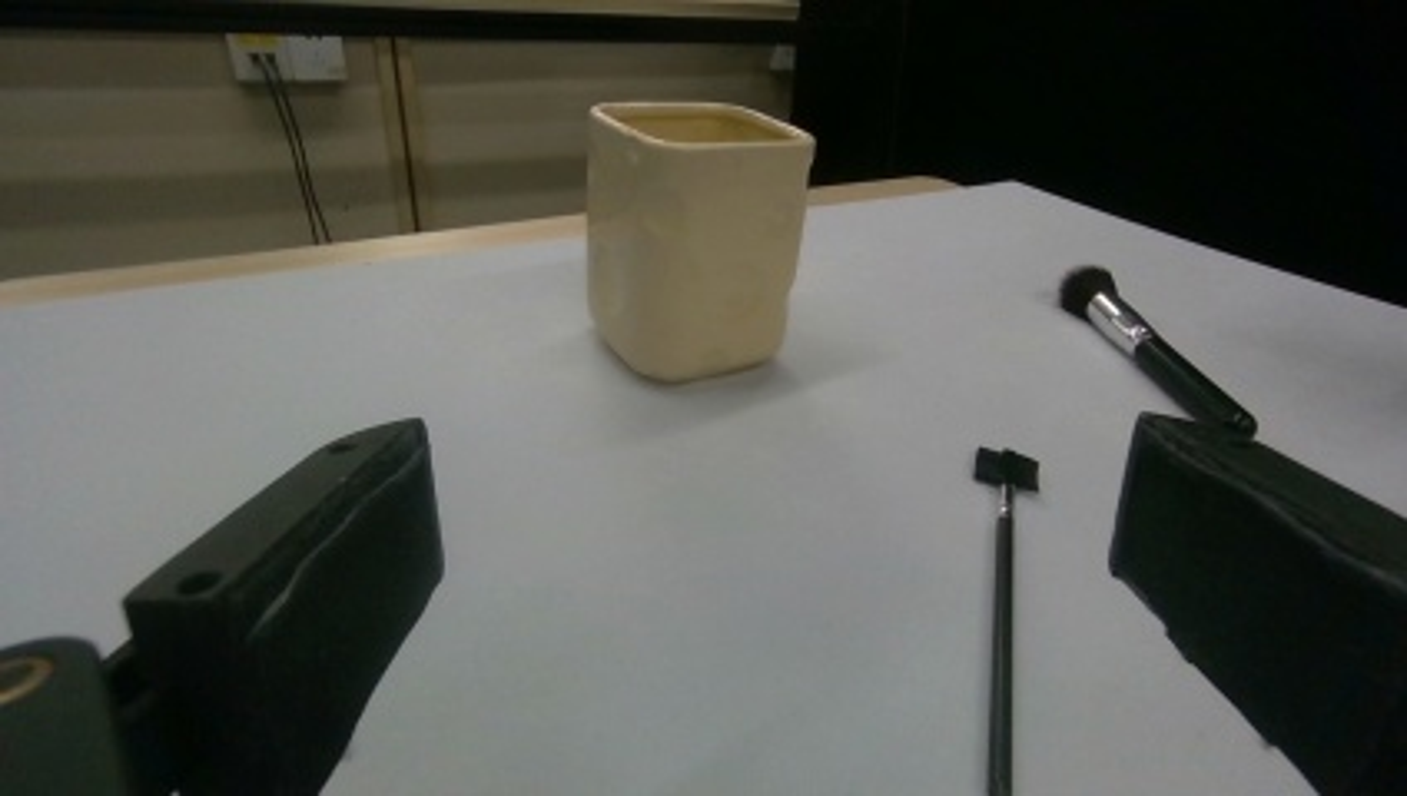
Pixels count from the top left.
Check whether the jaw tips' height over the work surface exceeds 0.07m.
Yes
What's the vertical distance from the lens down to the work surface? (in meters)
The camera is at 0.172m.
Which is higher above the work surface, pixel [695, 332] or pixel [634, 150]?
It's pixel [634, 150].
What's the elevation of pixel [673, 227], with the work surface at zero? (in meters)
It's 0.079m up.
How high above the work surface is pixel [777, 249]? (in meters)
Its height is 0.065m.
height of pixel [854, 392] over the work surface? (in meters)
Its height is 0.000m.
